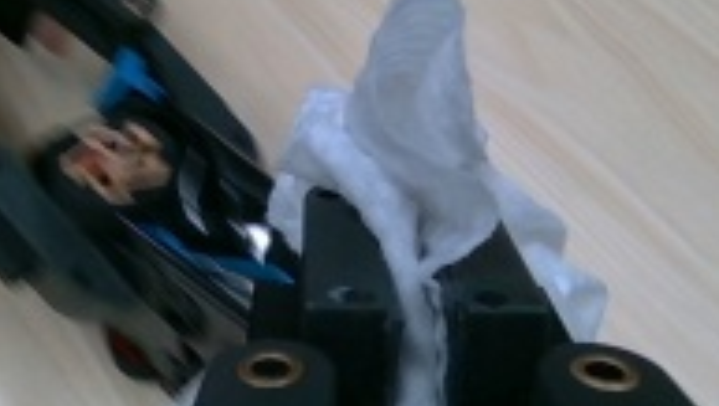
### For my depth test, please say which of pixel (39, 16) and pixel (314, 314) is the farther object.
Pixel (39, 16)

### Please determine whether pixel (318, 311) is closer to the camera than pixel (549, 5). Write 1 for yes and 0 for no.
1

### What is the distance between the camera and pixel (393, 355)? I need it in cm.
8.0 centimeters

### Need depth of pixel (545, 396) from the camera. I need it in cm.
6.9 centimeters

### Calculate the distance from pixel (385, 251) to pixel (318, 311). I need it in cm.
1.7 centimeters

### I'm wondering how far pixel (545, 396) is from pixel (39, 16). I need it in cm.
15.7 centimeters

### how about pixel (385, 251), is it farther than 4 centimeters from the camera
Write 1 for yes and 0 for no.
1

